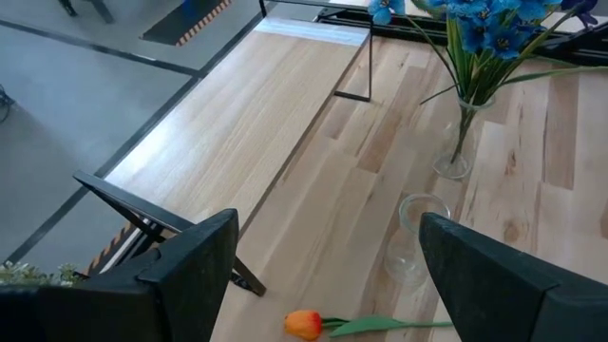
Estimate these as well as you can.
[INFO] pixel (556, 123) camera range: 0.5 m
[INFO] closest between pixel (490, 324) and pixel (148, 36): pixel (490, 324)
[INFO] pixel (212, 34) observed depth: 2.5 m
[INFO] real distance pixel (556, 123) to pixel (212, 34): 2.6 m
